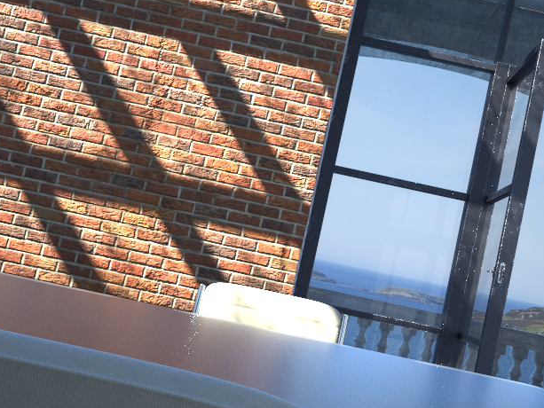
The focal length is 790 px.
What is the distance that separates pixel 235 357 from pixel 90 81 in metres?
3.19

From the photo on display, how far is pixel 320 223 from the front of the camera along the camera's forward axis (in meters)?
4.70

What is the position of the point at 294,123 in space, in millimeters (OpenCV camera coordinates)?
(125, -443, 4374)

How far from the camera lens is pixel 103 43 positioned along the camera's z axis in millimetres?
4485

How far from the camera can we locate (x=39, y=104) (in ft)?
14.7

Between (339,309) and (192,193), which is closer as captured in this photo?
(192,193)

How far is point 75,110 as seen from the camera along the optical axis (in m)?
4.45

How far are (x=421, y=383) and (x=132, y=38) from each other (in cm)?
319

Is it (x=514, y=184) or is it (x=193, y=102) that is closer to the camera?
(x=514, y=184)

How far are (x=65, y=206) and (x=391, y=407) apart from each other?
3384 mm

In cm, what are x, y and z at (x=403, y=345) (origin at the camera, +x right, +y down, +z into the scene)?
(79, 86, 468)

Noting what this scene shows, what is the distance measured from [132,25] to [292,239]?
1485 millimetres

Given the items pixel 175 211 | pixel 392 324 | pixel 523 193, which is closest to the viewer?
pixel 523 193

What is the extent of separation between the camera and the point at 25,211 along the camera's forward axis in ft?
14.5

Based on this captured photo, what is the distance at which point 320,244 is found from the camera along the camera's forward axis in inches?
188

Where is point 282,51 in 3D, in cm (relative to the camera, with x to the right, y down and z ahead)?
(6, -85, 442)

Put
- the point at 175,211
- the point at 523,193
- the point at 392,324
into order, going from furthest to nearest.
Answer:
the point at 392,324 → the point at 175,211 → the point at 523,193

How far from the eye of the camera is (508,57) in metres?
4.82

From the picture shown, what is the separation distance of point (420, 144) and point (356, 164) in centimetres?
41

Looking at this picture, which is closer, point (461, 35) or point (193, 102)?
point (193, 102)

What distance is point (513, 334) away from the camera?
310 inches

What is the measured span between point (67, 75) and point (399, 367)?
3010 millimetres

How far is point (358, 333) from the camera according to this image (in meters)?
4.70
